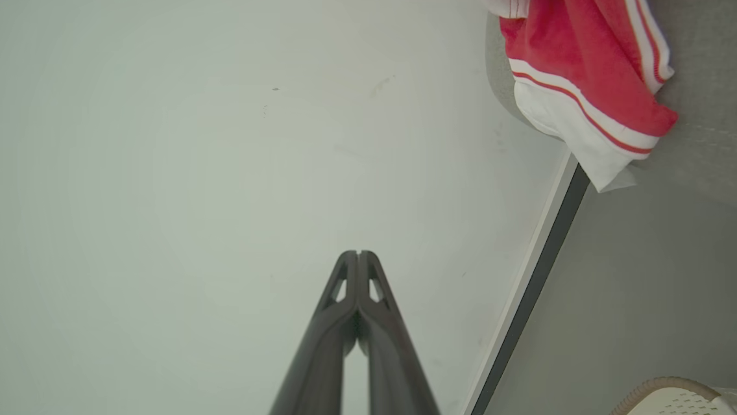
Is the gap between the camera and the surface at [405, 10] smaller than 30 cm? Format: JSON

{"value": false}

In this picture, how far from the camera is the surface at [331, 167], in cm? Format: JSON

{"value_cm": 57.0}

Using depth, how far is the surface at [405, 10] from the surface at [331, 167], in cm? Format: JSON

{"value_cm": 26.5}

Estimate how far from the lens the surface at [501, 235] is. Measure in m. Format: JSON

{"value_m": 0.643}

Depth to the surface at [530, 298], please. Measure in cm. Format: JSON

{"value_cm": 70.2}

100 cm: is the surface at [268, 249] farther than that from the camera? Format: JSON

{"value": false}

